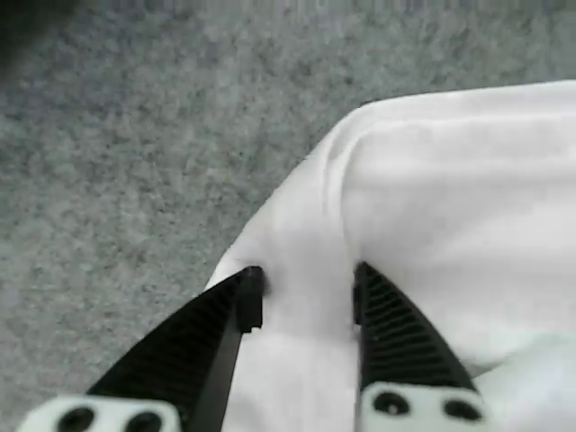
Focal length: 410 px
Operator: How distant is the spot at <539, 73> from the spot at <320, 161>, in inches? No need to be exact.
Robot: 2 inches
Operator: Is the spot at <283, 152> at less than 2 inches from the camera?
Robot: No
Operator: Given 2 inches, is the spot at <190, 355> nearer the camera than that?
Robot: No
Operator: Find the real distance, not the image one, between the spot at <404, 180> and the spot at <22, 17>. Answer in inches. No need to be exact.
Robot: 4 inches
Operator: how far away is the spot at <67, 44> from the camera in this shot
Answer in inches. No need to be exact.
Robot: 4 inches
